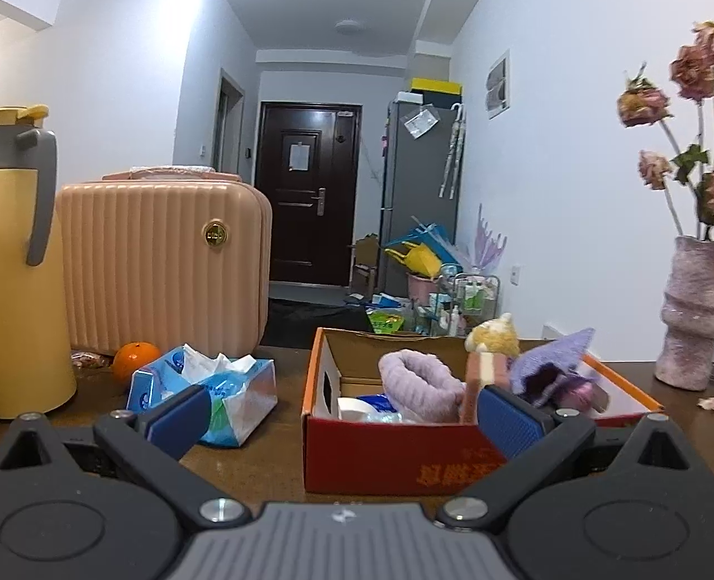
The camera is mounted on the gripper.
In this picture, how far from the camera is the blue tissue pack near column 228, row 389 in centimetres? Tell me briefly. Looks like 36.2 cm.
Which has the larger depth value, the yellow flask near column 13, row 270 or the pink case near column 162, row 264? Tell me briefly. The pink case is the more distant one.
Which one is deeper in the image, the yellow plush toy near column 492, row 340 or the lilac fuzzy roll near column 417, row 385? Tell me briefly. The more distant is the yellow plush toy.
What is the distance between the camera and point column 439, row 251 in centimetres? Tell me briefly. Looks like 258.6 cm.
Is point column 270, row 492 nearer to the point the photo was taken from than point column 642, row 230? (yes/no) Yes.
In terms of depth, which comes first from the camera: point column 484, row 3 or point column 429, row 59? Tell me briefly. It looks like point column 484, row 3 is nearer.
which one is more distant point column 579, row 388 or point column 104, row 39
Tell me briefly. It would be point column 104, row 39.
